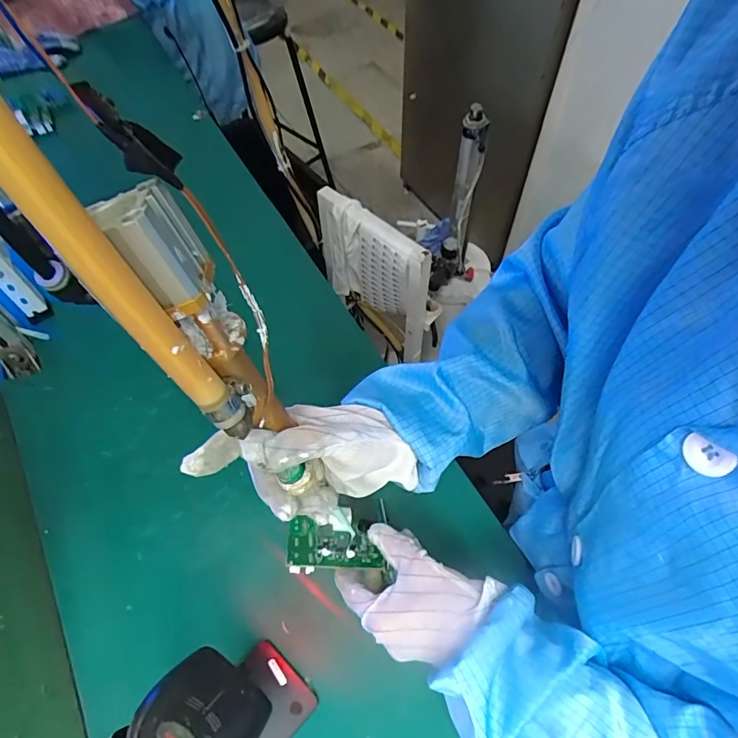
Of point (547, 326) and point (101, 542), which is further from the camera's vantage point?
point (101, 542)

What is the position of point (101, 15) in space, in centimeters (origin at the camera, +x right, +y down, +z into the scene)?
(-64.7, -83.7, 123.7)

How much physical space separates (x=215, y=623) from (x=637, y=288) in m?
0.46

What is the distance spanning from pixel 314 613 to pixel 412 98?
1.44m

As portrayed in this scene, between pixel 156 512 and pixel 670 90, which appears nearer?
pixel 670 90

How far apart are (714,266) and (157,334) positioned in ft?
0.81

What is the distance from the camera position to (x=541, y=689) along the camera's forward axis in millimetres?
246

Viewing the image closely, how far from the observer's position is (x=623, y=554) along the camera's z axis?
238 mm

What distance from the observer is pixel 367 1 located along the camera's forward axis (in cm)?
214.1

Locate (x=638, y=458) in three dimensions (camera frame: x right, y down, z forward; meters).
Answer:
(0.133, 0.046, 0.228)

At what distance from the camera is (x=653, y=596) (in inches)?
8.50

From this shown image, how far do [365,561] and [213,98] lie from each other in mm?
1369

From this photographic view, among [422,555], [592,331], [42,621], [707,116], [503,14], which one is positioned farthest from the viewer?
[503,14]

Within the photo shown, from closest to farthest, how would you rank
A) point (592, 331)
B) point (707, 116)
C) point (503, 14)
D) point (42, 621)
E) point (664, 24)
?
point (707, 116)
point (592, 331)
point (42, 621)
point (664, 24)
point (503, 14)

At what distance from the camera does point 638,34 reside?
1.00 m

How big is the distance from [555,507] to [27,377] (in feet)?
2.19

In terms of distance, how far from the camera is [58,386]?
0.61m

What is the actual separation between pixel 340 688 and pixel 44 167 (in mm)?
454

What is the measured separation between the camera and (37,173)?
15.3 cm

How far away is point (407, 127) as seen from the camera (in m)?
1.46

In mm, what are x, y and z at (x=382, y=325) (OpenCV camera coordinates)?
(30, -89, 1092)

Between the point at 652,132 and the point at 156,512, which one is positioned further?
the point at 156,512

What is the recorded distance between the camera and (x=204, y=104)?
4.341ft
